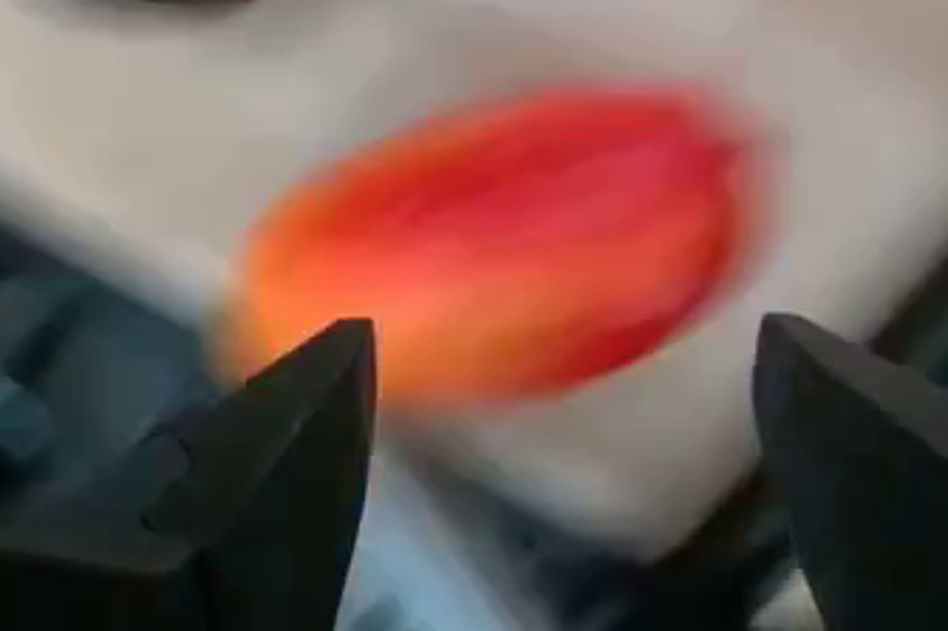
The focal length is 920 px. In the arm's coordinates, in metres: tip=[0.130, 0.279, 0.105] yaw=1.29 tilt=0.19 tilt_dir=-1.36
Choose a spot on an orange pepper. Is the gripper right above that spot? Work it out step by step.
Orange pepper: at (502, 239)
Going straight down, the gripper lands at: (608, 135)
Error right in the image ≈ -0.018 m
Error up in the image ≈ -0.014 m
Image right, in the arm's axes = (cos(yaw), sin(yaw)) = (cos(1.29), sin(1.29)) = (0.277, 0.961)
Image up, in the arm's axes = (-sin(yaw), cos(yaw)) = (-0.961, 0.277)
Move = error right × image right + error up × image up = -0.018 × (0.277, 0.961) + (-0.014) × (-0.961, 0.277) = (0.008, -0.021) m
Target = tip + move = (0.130, 0.279) + (0.008, -0.021) = (0.138, 0.258) m
Distance to move = √(0.008² + (-0.021)²) = 0.022 m
Lined up (within 0.02 m)? 0.022 ≥ 0.02, so no
